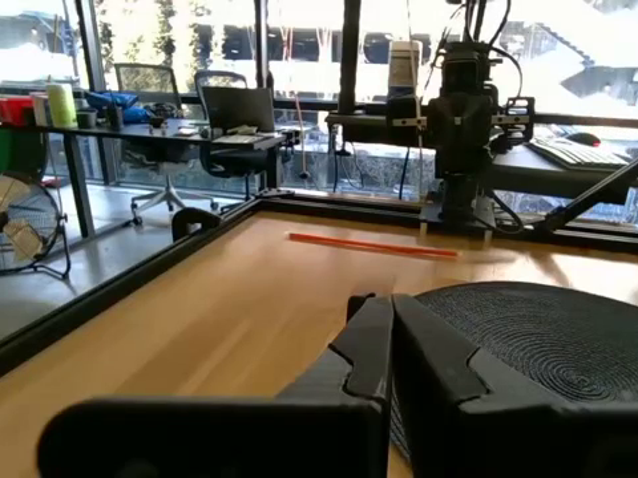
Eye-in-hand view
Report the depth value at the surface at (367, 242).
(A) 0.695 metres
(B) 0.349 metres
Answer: A
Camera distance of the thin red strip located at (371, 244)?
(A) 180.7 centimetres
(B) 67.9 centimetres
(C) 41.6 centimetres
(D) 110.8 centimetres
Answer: B
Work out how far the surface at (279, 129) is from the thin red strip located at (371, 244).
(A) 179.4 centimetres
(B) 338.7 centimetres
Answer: A
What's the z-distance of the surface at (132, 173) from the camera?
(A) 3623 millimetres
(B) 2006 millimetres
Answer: A
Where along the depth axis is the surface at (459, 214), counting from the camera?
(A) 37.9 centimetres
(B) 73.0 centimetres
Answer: B
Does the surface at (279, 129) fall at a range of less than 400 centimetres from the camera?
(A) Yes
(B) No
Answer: A
